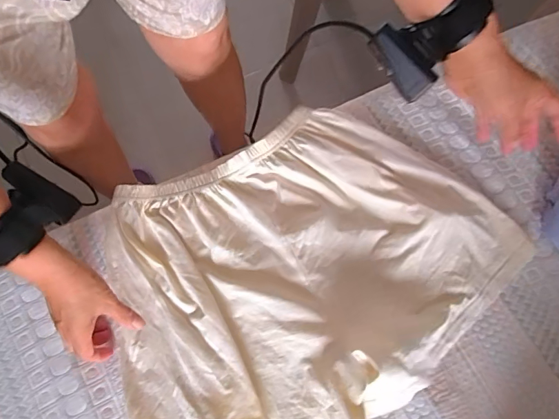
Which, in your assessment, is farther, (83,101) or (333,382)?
(83,101)

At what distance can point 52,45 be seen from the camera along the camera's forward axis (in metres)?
0.502

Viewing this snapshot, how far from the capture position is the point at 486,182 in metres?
0.542

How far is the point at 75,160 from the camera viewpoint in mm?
663

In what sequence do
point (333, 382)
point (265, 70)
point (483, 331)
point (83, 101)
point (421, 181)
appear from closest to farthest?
point (333, 382), point (483, 331), point (421, 181), point (83, 101), point (265, 70)

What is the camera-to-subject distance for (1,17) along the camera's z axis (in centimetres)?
42.5

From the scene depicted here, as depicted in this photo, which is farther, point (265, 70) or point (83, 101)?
point (265, 70)

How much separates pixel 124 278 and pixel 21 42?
0.919 feet

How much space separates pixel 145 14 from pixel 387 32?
1.073 feet

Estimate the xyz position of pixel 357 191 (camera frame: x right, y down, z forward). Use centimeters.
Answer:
(9.4, -1.9, 52.2)

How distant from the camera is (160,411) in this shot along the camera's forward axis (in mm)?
426

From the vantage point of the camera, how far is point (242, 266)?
1.586 ft

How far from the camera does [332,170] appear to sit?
1.725ft

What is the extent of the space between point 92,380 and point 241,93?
55.4 centimetres

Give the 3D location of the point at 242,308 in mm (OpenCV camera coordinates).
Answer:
(-45, 117, 466)

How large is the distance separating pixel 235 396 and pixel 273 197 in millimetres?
238

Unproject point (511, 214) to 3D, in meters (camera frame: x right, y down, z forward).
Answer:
(0.278, 0.010, 0.517)

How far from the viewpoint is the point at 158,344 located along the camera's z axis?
1.489 ft

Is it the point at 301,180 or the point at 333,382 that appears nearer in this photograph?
the point at 333,382

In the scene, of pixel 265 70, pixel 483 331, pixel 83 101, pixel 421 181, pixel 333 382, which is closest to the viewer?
pixel 333 382

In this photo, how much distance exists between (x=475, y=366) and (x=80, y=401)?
17.69 inches

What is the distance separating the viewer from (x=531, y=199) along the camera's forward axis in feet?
1.753

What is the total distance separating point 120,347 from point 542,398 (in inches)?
18.92
